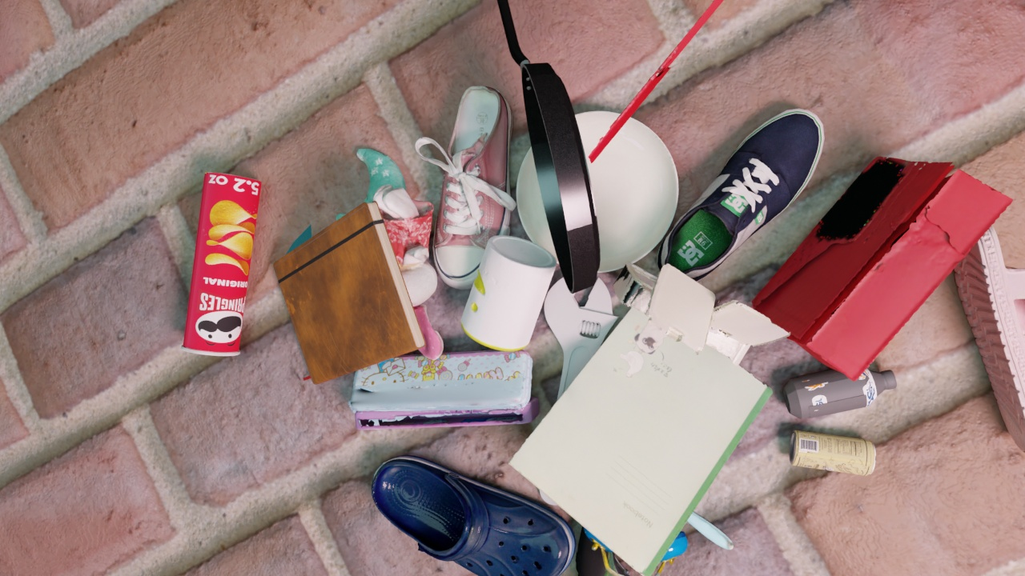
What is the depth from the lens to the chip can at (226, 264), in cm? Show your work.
Edges: (233, 175), (209, 355)
Actual span parallel to the image plane ~ 22.8 cm
Span in the image = sqrt((233 - 209)**2 + (355 - 175)**2) = 182 px
Focal length ~ 730 px
Depth = focal length * actual span / span in the image = 730 * 22.8 / 182 = 91.5 cm
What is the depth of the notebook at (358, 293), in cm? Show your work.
Edges: (322, 229), (369, 366)
Actual span parallel to the image plane ~ 16.7 cm
Span in the image = sqrt((369 - 322)**2 + (366 - 229)**2) = 145 px
Depth = focal length * actual span / span in the image = 730 * 16.7 / 145 = 84.1 cm
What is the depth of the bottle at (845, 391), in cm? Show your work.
Edges: (785, 401), (895, 378)
Actual span parallel to the image plane ~ 12.0 cm
Span in the image = sqrt((895 - 785)**2 + (401 - 378)**2) = 112 px
Depth = focal length * actual span / span in the image = 730 * 12.0 / 112 = 78.2 cm
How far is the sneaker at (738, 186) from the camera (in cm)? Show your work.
Edges: (815, 114), (684, 273)
Actual span parallel to the image plane ~ 22.1 cm
Span in the image = sqrt((815 - 684)**2 + (273 - 114)**2) = 206 px
Depth = focal length * actual span / span in the image = 730 * 22.1 / 206 = 78.3 cm
